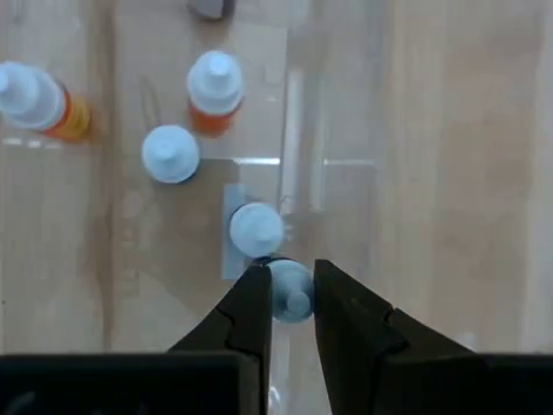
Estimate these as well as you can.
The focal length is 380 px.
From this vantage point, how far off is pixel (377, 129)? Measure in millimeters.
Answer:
166 millimeters
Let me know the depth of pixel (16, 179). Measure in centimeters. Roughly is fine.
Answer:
14 centimeters
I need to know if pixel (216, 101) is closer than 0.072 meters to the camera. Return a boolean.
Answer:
False
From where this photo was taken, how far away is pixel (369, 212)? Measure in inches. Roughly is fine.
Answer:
7 inches
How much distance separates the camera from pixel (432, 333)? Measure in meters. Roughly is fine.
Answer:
0.07 meters
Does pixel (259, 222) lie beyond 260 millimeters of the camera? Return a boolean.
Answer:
False
